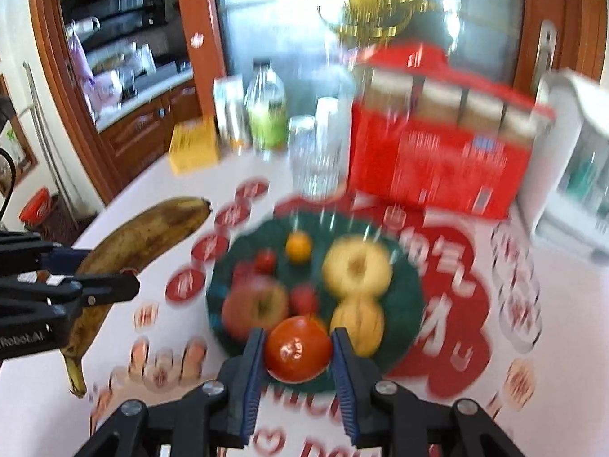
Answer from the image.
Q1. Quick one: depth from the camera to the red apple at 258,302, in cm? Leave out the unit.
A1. 25

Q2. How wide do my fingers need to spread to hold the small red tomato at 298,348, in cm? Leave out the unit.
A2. 3

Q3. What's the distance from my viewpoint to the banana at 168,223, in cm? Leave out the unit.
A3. 15

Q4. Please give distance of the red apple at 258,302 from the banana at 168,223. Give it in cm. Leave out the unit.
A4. 12

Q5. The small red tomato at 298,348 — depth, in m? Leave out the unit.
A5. 0.11

